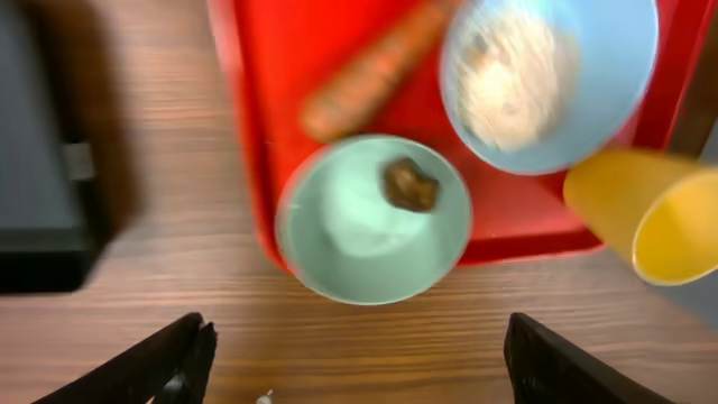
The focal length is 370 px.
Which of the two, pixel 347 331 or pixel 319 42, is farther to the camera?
pixel 347 331

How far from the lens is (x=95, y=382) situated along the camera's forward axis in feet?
0.197

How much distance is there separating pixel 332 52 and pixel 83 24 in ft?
0.471

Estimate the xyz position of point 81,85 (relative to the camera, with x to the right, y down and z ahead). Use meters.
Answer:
(-0.170, -0.072, 0.220)

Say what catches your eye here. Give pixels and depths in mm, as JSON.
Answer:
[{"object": "teal bowl", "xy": [359, 229], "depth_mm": 274}, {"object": "carrot", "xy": [370, 73], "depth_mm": 203}]

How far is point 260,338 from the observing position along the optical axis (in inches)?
12.37

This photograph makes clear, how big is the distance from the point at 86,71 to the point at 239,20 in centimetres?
9.9

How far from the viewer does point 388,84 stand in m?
0.208

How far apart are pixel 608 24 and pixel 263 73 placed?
8.06 inches

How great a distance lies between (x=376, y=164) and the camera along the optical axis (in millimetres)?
244

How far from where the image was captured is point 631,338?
0.360 meters

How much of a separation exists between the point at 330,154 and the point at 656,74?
0.231 metres

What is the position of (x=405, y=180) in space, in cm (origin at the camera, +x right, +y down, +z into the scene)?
(2.9, -1.5, 23.5)

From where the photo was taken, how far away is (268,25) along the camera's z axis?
8.46 inches

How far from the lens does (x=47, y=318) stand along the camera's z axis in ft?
0.942

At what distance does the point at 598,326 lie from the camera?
1.142ft

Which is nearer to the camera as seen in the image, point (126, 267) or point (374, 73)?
point (374, 73)

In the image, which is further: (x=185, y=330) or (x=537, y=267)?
(x=537, y=267)
